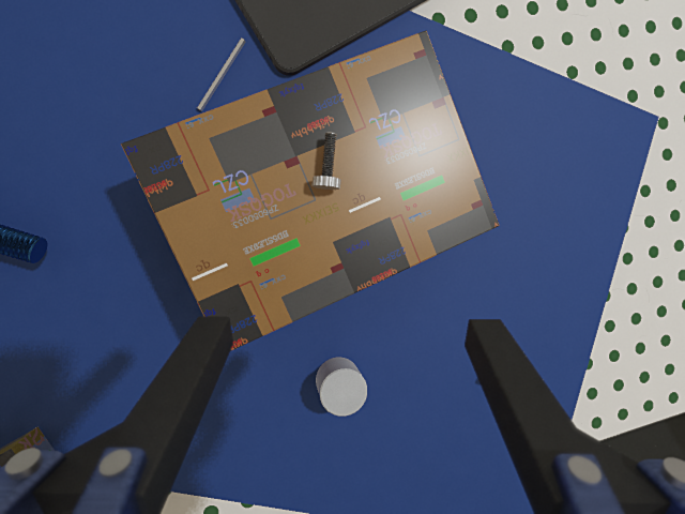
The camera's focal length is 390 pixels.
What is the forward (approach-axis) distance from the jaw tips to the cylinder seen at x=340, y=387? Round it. Something like 4 in.
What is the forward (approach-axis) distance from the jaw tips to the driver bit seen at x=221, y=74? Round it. Something like 7 in.
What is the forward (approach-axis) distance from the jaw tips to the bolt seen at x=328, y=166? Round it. Something like 4 in.
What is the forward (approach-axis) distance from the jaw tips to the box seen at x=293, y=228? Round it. Something like 4 in.
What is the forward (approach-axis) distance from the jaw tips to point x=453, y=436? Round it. Something like 5 in.
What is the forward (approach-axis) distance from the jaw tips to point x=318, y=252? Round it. Something like 4 in.
